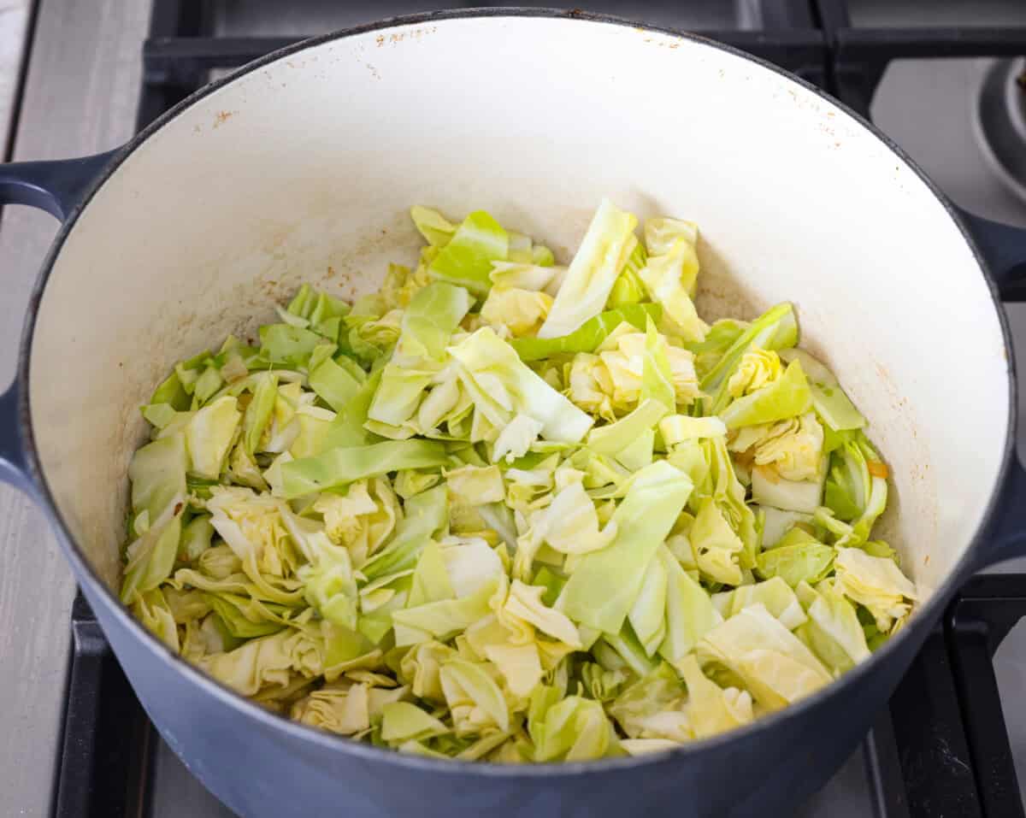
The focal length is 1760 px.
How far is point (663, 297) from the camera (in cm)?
57.6
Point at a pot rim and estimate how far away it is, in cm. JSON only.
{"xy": [481, 767], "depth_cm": 40.0}
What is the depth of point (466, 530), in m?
0.54
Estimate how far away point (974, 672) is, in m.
0.52
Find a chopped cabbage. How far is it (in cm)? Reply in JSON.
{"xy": [515, 503], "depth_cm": 53.4}
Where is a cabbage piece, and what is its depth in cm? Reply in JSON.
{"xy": [626, 551], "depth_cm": 51.2}
